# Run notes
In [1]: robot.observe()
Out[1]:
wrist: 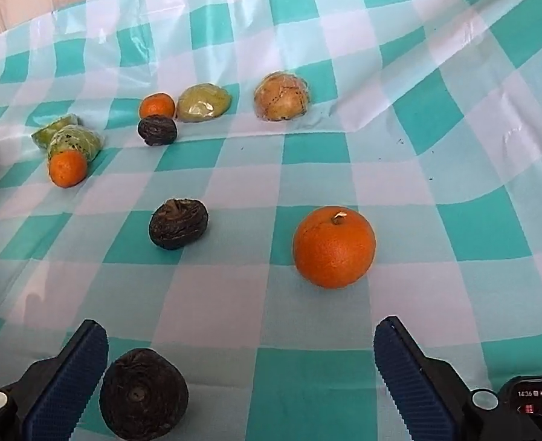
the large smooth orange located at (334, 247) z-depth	18 cm
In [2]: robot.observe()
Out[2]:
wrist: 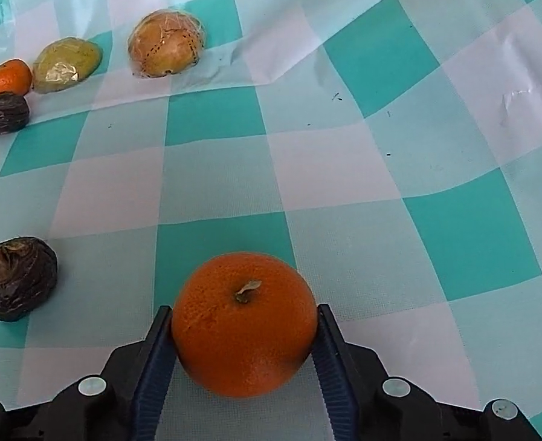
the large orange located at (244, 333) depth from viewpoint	9 cm
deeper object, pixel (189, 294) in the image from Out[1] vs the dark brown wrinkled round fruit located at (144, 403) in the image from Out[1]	pixel (189, 294) in the image from Out[1]
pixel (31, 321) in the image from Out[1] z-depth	20 cm
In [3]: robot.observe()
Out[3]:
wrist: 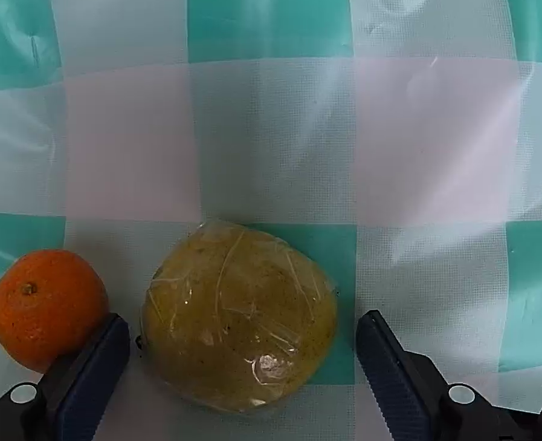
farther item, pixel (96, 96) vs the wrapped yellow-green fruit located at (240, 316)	pixel (96, 96)
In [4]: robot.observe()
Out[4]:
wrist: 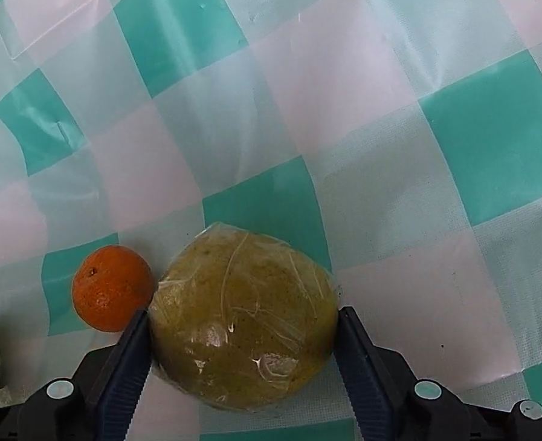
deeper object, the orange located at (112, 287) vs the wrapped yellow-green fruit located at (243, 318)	the orange
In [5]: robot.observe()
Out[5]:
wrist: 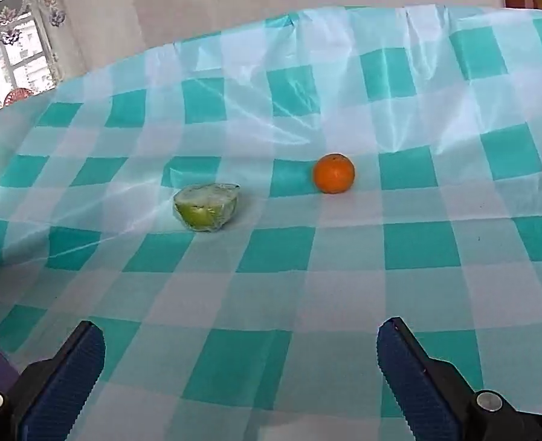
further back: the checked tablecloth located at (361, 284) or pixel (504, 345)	the checked tablecloth located at (361, 284)
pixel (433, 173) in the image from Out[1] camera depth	27 cm
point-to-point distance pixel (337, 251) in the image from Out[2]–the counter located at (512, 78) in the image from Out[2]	11 cm
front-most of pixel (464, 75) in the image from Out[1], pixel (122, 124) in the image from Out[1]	pixel (464, 75) in the image from Out[1]
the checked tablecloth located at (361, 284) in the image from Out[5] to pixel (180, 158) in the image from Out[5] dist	25 cm
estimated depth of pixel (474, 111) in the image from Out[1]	23 cm
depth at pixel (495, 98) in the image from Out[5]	32 cm
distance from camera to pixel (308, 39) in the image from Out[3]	11 cm
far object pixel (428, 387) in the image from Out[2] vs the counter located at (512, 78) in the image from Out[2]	the counter located at (512, 78) in the image from Out[2]
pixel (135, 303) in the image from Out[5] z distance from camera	28 cm
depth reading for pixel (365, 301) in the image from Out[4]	13 cm
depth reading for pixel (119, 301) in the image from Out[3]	12 cm
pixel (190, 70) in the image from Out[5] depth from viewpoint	43 cm
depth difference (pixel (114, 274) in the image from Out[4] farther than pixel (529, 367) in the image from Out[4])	6 cm
